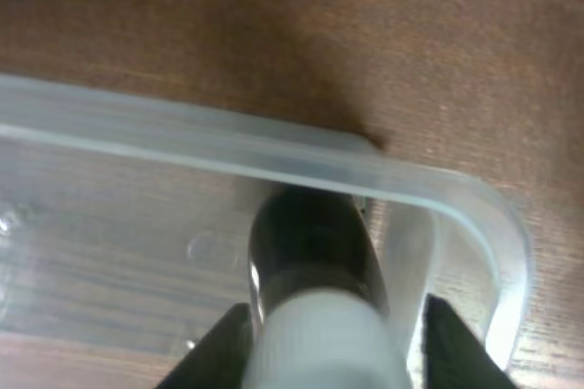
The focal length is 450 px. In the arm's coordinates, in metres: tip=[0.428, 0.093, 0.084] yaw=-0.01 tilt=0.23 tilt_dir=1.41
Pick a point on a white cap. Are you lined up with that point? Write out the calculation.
White cap: at (328, 364)
Where the gripper would land: (318, 328)
Offset right in the image ≈ 0.001 m
Offset up in the image ≈ 0.007 m (as if seen from straight overhead; perspective puts the point's pixel below the landing spot)
Image right, in the arm's axes = (cos(yaw), sin(yaw)) = (cos(-0.01), sin(-0.01)) = (1.000, -0.010)
Image up, in the arm's axes = (-sin(yaw), cos(yaw)) = (0.010, 1.000)
Move = offset right × image right + offset up × image up = 0.001 × (1.000, -0.010) + 0.007 × (0.010, 1.000) = (0.001, 0.007) m
Goal = tip + move = (0.428, 0.093) + (0.001, 0.007) = (0.429, 0.100) m
Distance to move = √(0.001² + 0.007²) = 0.007 m
Lined up (within 0.02 m)? 0.007 < 0.02, so yes
